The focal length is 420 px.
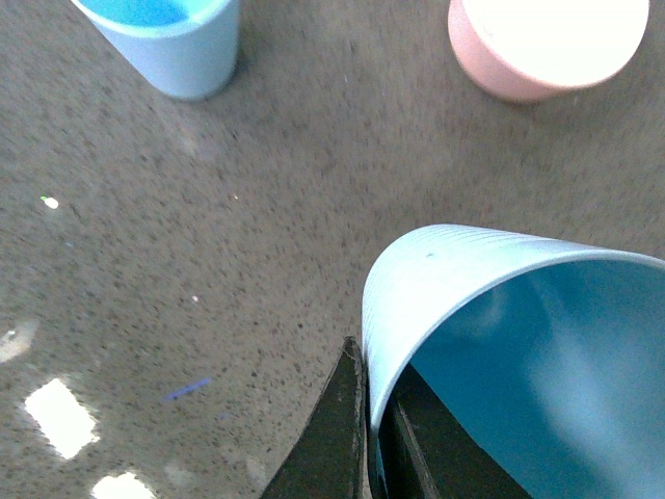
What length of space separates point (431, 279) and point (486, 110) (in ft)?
0.74

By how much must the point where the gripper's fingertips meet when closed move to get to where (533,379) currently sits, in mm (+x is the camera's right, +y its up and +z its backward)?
(62, -21, -43)

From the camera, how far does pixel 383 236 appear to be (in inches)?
10.06

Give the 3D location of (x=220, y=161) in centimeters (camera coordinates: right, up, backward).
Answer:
(-6.6, 5.5, -24.3)

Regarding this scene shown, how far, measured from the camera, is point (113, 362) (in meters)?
0.22

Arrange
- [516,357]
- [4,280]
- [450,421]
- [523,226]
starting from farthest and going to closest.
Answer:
1. [523,226]
2. [4,280]
3. [516,357]
4. [450,421]

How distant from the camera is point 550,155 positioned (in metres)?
0.28

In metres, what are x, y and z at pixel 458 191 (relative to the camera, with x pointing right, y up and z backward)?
(0.081, 0.040, -0.267)

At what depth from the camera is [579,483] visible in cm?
11.7

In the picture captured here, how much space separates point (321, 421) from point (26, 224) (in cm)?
22.9

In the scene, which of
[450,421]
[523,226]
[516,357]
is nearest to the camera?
[450,421]

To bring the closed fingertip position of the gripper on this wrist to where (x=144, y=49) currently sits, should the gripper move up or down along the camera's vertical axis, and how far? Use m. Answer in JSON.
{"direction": "up", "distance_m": 0.110}

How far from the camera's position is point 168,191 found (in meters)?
0.24

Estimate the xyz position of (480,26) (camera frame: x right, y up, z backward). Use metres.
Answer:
(0.085, 0.131, -0.235)

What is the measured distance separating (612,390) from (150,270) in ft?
0.71

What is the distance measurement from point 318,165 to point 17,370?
199 millimetres

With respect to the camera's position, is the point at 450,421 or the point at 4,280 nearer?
the point at 450,421

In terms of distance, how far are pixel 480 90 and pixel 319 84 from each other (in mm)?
110

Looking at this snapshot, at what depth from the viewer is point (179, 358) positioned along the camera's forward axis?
22.9 cm

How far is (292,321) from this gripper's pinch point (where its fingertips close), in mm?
145

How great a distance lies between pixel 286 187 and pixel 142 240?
8.7 cm

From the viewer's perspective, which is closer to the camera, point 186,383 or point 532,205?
point 186,383

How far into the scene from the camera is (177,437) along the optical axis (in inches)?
8.88

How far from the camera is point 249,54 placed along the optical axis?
252mm

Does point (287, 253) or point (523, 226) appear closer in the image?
point (287, 253)

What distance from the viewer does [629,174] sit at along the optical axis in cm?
29.0

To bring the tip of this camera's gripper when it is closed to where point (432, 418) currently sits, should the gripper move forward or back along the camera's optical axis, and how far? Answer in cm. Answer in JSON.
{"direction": "back", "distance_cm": 2.9}
